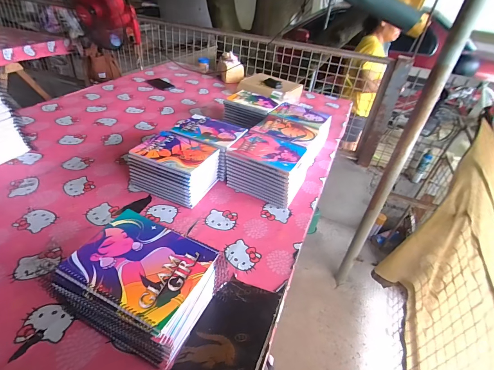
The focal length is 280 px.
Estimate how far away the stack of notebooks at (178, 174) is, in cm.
78.9
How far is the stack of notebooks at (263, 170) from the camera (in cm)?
83.0
